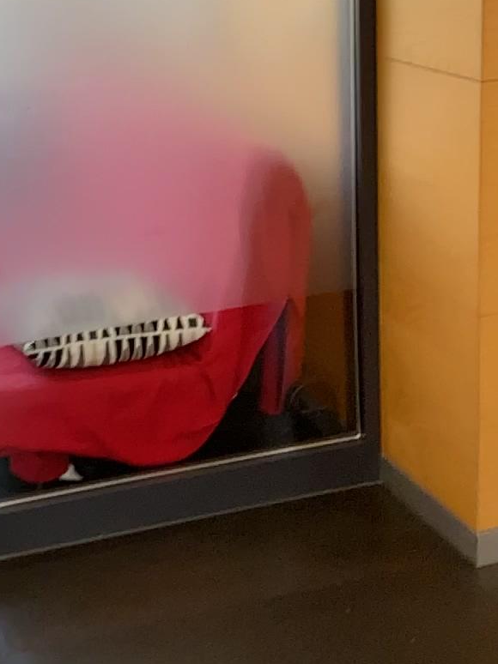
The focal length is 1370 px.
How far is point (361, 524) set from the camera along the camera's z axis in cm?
334

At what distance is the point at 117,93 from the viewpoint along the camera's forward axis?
3.00 m

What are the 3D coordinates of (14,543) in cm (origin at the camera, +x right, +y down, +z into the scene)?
(-54, 49, 317)

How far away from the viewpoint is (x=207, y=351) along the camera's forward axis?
334 cm

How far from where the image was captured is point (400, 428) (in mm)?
3367

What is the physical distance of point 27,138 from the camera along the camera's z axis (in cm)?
295

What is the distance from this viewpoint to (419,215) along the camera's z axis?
311 centimetres

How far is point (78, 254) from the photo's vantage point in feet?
10.1

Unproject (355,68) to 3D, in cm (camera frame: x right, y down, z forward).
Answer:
(25, -62, 322)

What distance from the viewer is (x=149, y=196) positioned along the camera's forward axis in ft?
10.3

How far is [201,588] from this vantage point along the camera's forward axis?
306cm
